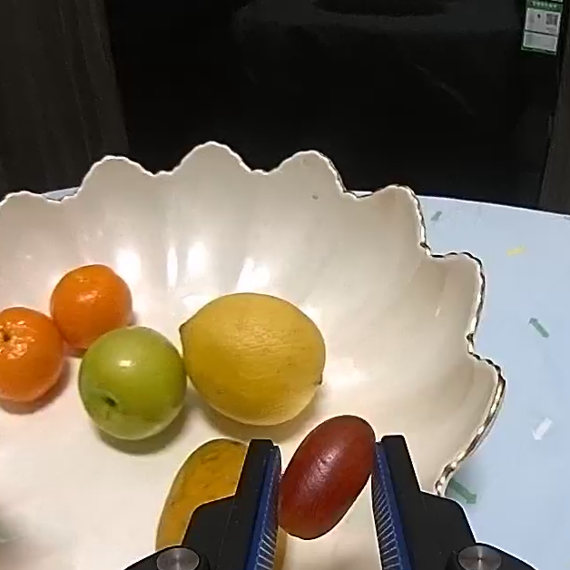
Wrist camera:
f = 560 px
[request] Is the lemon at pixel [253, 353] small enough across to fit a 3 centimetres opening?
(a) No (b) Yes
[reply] (a) No
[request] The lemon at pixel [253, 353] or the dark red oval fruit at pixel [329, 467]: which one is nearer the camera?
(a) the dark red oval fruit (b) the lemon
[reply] (a) the dark red oval fruit
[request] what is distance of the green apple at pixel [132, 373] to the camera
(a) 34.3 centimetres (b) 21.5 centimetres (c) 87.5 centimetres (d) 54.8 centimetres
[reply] (b) 21.5 centimetres
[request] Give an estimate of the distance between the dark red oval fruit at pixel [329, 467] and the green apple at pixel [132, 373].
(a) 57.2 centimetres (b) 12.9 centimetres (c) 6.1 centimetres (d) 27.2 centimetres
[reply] (b) 12.9 centimetres
